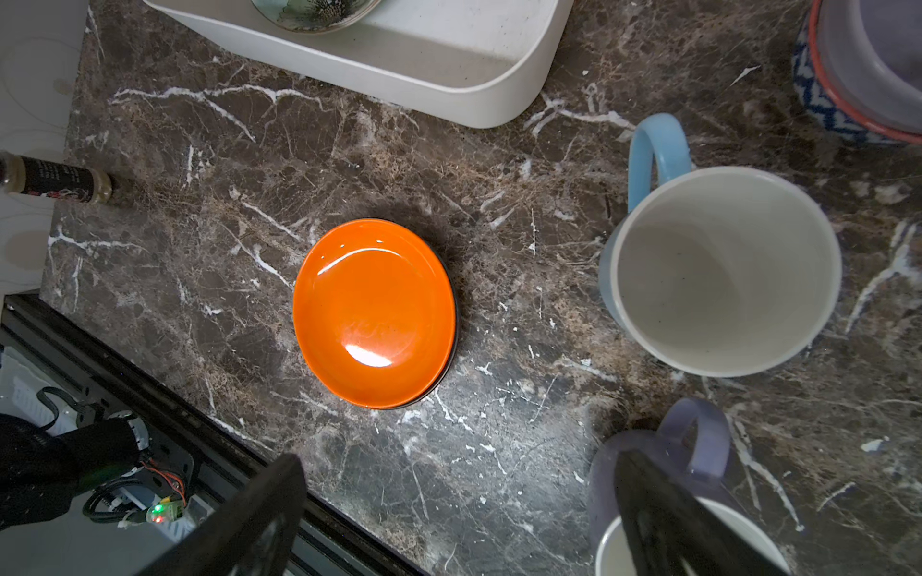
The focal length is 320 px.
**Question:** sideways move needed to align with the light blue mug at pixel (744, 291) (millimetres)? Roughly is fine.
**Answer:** right by 150

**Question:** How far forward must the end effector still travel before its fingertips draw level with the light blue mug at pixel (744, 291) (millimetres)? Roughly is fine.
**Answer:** 86

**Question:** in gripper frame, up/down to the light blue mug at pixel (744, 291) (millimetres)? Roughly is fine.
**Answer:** up by 9

